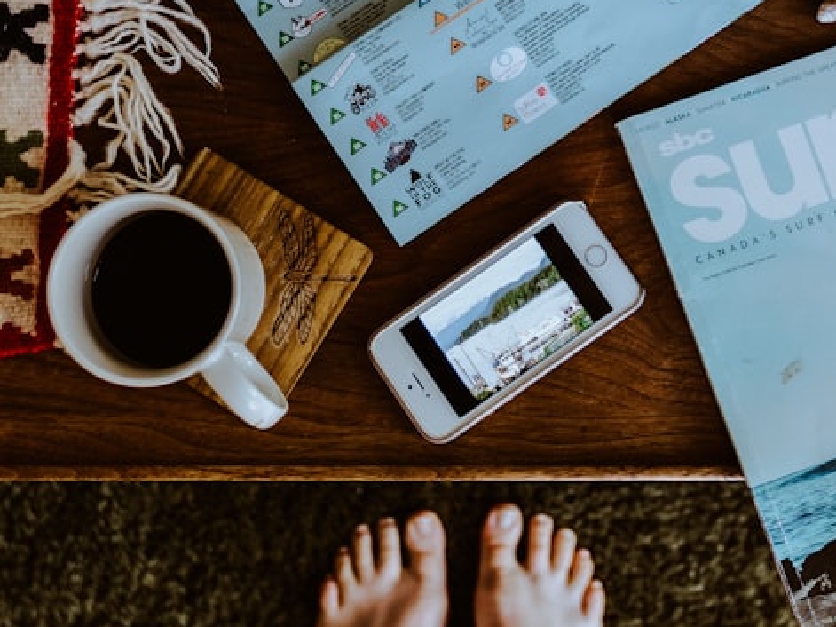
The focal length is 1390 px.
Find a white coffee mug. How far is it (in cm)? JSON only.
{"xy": [165, 272], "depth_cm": 61.7}
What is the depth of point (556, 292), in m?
0.645
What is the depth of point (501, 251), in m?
0.645
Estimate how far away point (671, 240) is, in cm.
65.2
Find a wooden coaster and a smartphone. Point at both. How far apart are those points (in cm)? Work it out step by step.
Wooden coaster: at (286, 260), depth ≈ 64.8 cm
Smartphone: at (504, 322), depth ≈ 65.0 cm
Difference across the image ≈ 10.6 cm
Depth difference = 65.0 - 64.8 = 0.2 cm
Total distance = sqrt(difference across the image^2 + depth difference^2) = sqrt(10.6^2 + 0.2^2) = 10.6 cm
